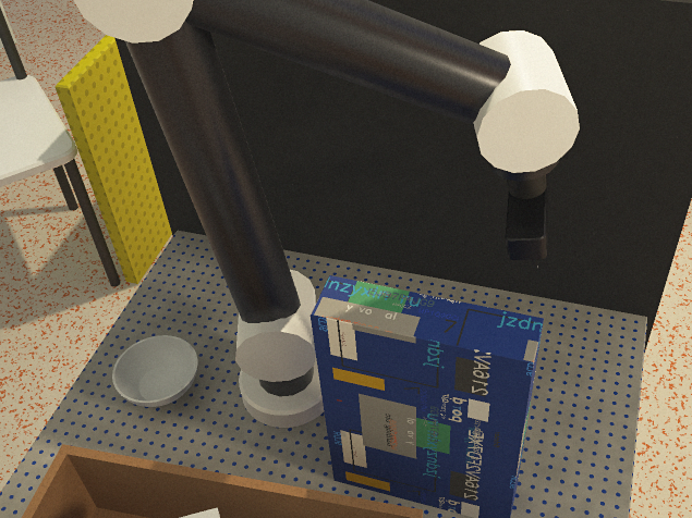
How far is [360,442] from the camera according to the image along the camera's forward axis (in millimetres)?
914

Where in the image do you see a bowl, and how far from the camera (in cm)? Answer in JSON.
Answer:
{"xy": [155, 370], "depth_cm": 113.0}

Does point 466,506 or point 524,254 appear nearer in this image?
point 524,254

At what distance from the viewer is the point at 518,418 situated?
0.789 m

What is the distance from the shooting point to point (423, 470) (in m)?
0.912

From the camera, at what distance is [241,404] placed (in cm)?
108.5

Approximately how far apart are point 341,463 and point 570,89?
503 millimetres

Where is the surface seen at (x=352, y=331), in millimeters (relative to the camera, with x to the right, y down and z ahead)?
(6, 68, 779)

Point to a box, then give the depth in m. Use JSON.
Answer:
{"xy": [425, 395], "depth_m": 0.813}

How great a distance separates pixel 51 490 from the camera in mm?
887

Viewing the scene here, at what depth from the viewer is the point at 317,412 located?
1.053 metres

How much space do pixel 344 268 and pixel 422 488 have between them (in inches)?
16.00

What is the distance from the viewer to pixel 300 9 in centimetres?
68.6

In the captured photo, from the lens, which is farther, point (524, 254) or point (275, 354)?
point (275, 354)

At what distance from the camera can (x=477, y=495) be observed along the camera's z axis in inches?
35.90

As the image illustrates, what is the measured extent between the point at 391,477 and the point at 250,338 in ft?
0.742

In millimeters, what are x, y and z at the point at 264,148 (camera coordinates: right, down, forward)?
(-113, -153, 1152)

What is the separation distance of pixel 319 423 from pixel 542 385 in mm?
293
